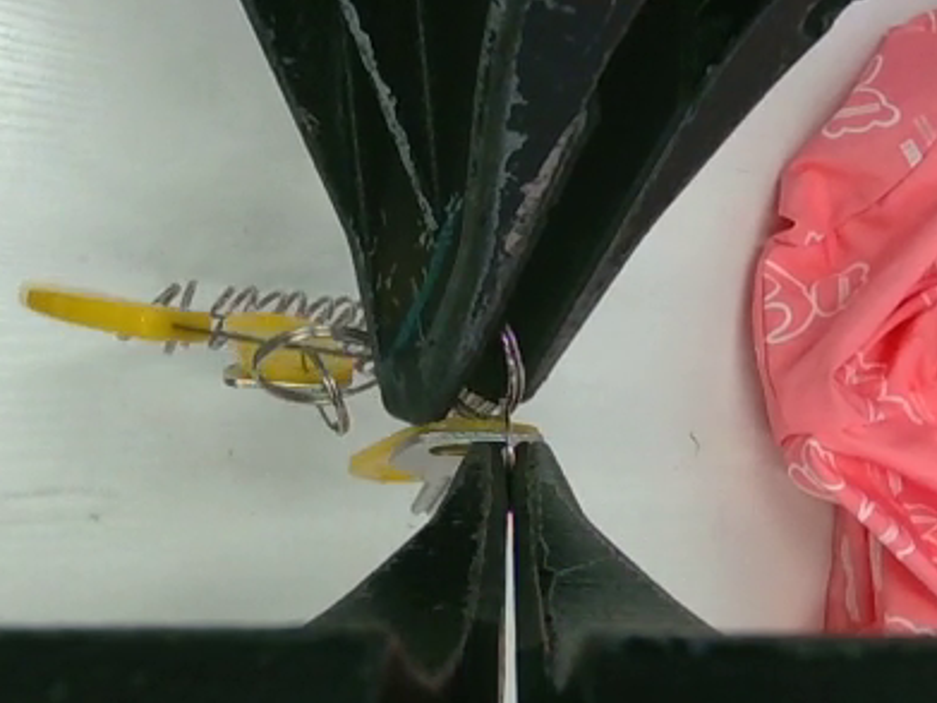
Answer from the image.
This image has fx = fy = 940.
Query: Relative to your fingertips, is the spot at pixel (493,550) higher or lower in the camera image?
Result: lower
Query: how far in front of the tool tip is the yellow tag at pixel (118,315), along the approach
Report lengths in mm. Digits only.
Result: 108
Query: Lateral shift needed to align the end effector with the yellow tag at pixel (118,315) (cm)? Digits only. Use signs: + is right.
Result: -12.2
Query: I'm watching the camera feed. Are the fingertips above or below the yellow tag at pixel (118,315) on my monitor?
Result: below
